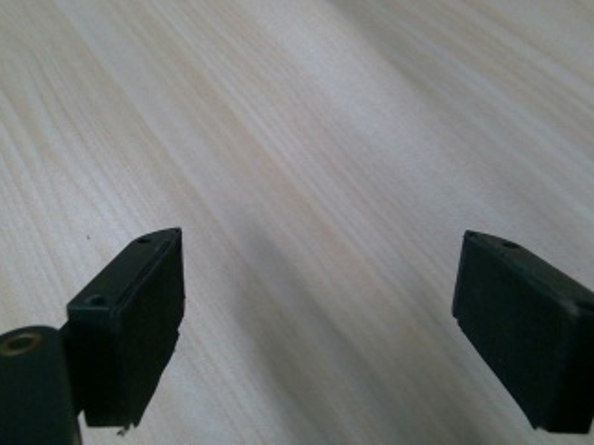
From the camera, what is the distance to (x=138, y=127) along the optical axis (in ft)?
0.495

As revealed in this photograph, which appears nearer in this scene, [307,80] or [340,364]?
[340,364]

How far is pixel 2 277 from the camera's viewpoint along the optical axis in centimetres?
14.3

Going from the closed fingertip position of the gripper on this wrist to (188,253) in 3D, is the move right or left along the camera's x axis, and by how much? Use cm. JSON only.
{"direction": "left", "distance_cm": 4.1}

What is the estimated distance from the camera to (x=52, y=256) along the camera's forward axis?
0.467 feet

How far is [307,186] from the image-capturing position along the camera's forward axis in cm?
13.7

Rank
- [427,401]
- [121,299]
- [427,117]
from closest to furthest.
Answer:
[121,299] < [427,401] < [427,117]

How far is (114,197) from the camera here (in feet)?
0.476

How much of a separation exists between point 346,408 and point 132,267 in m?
0.077

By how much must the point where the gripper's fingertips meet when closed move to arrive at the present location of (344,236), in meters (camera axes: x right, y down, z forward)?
(0.011, -0.002, 0.018)

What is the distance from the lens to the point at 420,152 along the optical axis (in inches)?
5.31

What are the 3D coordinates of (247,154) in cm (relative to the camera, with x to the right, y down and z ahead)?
(-1.8, -2.4, 14.2)

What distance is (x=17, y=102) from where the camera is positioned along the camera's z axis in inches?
6.36

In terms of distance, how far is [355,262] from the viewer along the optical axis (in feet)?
0.422

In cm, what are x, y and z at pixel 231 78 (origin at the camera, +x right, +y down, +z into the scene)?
(-2.5, -5.4, 15.1)

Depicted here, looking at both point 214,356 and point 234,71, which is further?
point 234,71

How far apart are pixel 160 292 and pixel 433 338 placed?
8.1cm

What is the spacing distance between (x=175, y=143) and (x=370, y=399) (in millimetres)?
108

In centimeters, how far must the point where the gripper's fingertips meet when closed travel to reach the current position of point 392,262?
3.0

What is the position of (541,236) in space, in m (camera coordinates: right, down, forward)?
(0.073, 0.004, 0.124)

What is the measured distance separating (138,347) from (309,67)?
11.5cm

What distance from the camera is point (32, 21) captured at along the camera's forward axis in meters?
0.172

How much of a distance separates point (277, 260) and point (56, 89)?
118 millimetres

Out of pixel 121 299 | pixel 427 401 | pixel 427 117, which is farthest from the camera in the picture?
pixel 427 117

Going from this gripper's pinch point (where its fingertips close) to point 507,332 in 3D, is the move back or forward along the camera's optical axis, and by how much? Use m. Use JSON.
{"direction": "back", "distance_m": 0.033}

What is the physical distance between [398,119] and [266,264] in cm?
6.6

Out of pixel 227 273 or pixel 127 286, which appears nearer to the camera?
pixel 127 286
